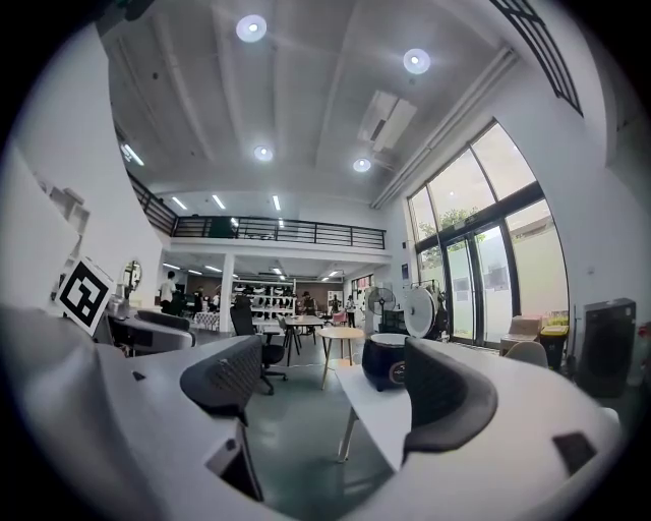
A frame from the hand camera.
Distance of the surface at (425, 183) from the lens? (Unit: centimetres) Format: JSON
=> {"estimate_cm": 463}
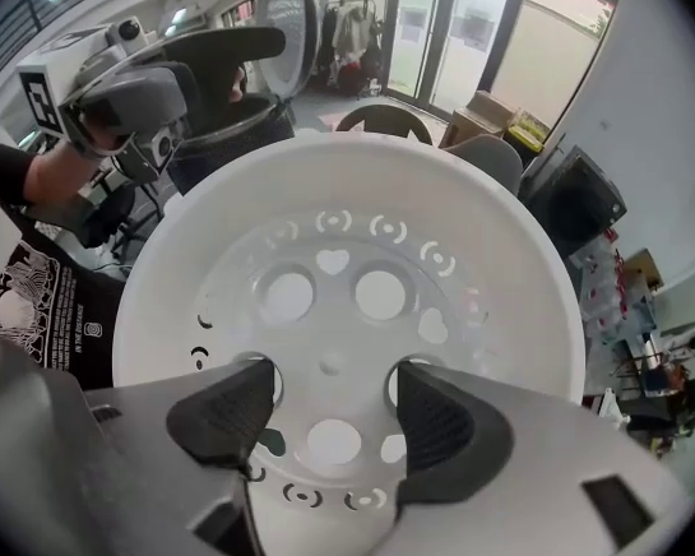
Distance of the surface at (421, 107) from the lens? (Unit: centimetres) Format: JSON
=> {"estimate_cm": 263}
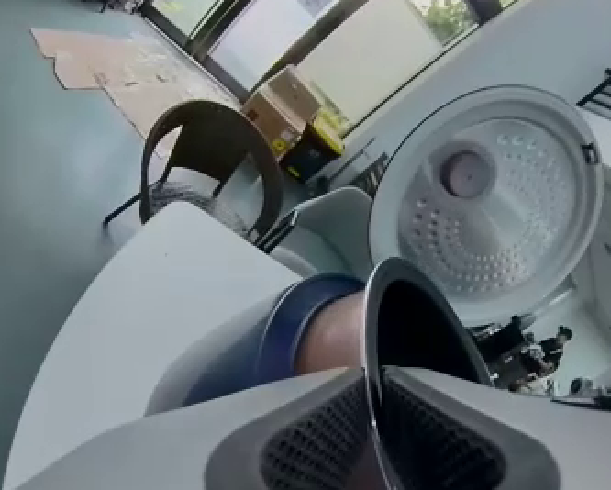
Distance of the surface at (342, 162) from the lens? (Unit: centimetres) Format: JSON
=> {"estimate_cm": 309}
